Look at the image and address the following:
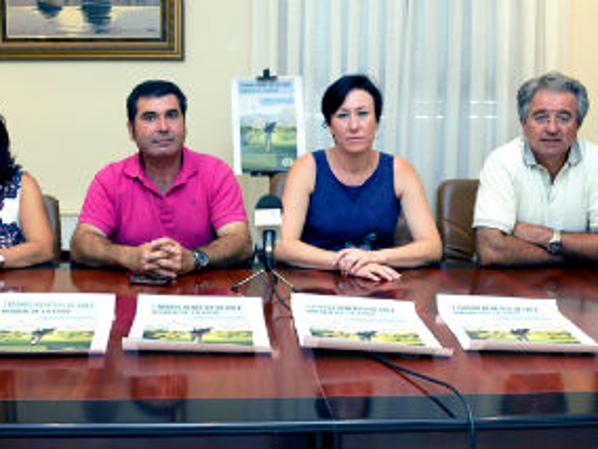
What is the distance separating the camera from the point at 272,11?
12.0ft

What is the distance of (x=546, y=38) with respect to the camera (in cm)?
385

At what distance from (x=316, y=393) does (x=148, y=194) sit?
1.50 metres

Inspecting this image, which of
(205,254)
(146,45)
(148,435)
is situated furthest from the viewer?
(146,45)

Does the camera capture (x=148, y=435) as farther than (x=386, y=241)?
No

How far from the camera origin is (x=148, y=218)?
8.23ft

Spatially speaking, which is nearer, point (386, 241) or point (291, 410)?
point (291, 410)

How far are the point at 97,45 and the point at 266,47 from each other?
813mm

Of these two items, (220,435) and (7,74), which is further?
(7,74)

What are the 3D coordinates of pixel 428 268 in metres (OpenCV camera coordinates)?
(0.37, 0.13, 2.22)

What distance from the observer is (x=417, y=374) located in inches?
48.3

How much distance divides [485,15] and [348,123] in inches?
66.5

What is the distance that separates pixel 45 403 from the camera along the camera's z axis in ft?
3.45

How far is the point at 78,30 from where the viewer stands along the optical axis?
359cm

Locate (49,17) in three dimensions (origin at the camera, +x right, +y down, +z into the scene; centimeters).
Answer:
(-119, -99, 356)

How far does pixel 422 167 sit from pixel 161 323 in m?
2.67

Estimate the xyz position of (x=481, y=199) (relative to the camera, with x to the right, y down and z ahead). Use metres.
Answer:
(0.60, -0.08, 2.61)

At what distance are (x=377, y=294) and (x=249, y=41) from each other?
222 centimetres

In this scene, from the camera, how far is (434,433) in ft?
3.56

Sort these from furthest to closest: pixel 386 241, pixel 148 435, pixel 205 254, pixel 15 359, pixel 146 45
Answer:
1. pixel 146 45
2. pixel 386 241
3. pixel 205 254
4. pixel 15 359
5. pixel 148 435

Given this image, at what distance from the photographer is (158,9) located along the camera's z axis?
3611 mm

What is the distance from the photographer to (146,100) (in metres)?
2.41

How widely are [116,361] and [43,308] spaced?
333mm
